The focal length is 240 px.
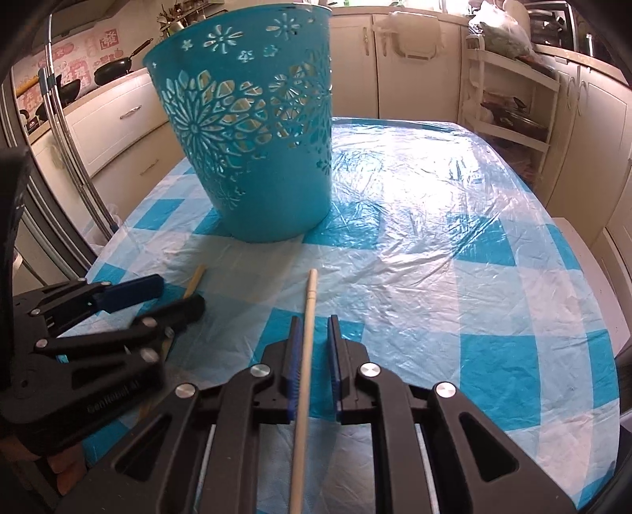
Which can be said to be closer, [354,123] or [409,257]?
[409,257]

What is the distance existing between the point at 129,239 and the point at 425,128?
43.4 cm

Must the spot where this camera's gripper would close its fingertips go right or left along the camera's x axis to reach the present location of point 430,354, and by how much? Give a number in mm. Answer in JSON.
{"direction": "right", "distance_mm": 59}

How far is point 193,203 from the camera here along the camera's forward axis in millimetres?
243

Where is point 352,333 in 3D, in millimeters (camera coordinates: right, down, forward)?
(20, 37, 128)

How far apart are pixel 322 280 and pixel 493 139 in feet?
3.28

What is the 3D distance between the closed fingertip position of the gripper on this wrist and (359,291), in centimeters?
3.6

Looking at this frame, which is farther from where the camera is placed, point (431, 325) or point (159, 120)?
point (159, 120)

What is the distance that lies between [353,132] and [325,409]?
0.34 meters

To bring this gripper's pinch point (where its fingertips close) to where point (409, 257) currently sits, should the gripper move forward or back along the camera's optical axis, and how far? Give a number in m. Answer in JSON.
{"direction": "forward", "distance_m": 0.027}

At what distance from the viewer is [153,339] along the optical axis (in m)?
0.09

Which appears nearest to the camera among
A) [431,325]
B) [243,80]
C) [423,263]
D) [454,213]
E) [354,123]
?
[243,80]

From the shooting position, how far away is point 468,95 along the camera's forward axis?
645 millimetres

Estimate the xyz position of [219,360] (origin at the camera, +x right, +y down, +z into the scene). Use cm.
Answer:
(-5.5, 5.5, 12.4)

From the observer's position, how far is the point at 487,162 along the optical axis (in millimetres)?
231

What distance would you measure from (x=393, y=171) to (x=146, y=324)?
0.25 m

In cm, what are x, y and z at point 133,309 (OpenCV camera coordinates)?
(-14.8, 3.7, 15.4)

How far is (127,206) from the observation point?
911 millimetres

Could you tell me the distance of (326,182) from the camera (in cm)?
17.5

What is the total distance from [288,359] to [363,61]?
1.13m

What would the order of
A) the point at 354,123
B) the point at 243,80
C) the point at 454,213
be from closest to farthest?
the point at 243,80
the point at 454,213
the point at 354,123

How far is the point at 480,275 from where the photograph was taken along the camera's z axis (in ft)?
0.45

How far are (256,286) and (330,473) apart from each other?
0.396ft

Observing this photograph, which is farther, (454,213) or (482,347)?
(454,213)

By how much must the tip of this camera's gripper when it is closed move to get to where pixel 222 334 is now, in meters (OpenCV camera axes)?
(-0.057, 0.006, 0.006)

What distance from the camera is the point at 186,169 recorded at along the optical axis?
1.027 feet

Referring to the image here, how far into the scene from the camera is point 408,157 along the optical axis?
24.9 cm
